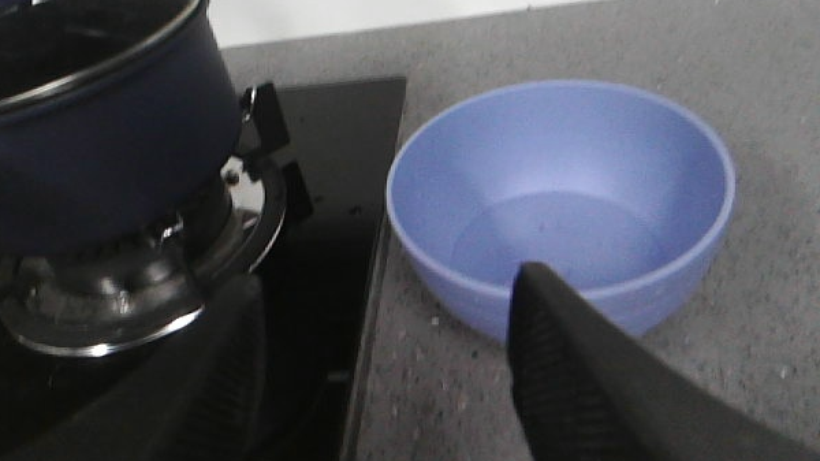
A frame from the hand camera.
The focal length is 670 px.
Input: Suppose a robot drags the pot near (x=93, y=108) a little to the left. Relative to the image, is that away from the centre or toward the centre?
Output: away from the centre
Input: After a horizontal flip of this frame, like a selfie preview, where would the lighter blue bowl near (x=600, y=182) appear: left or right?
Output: left
